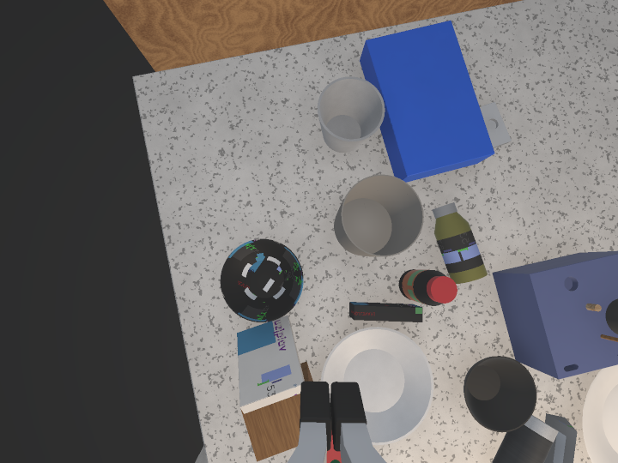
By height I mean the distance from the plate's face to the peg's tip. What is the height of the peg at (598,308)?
1.2 centimetres
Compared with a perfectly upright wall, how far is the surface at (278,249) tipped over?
30°
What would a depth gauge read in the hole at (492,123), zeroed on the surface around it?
0.5 centimetres
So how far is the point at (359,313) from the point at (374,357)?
7.7 centimetres
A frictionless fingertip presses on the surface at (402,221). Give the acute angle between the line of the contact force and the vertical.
88°
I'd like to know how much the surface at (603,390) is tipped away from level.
23°
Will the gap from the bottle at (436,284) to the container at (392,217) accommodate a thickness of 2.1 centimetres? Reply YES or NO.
YES
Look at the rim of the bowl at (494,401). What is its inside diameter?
8.8 centimetres
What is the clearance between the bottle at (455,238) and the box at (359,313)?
5.7 centimetres
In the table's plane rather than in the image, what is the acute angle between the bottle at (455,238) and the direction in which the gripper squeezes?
71°
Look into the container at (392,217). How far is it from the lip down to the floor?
10.7 centimetres
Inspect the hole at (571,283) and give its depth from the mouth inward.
0.8 centimetres
